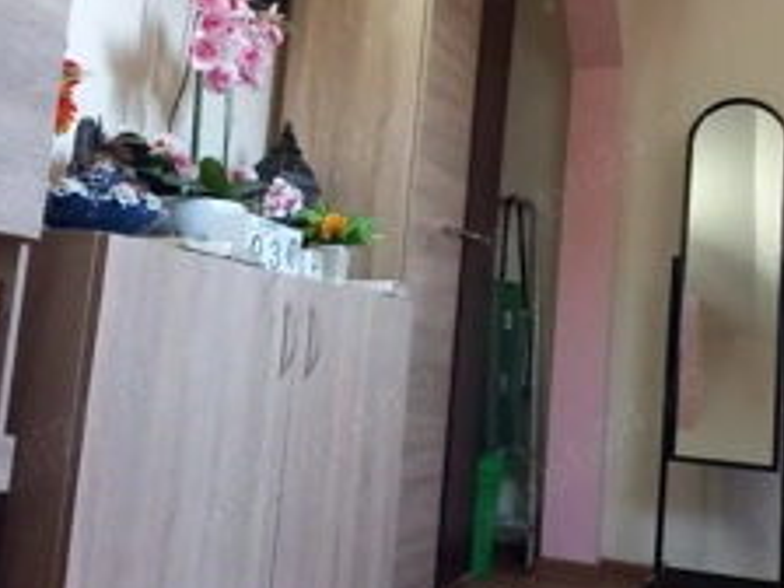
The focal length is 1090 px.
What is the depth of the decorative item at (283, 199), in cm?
230.9
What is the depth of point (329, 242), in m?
2.305
